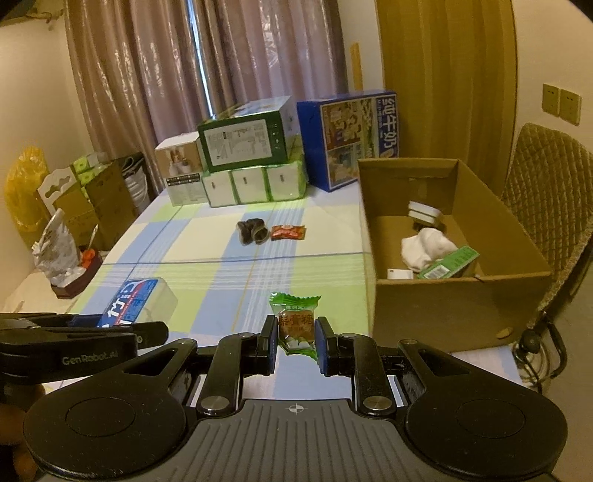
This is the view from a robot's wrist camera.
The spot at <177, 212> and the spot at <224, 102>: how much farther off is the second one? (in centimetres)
About 69.2 cm
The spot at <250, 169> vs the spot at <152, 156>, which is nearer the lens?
The spot at <250, 169>
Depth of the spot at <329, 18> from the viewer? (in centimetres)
About 108.5 cm
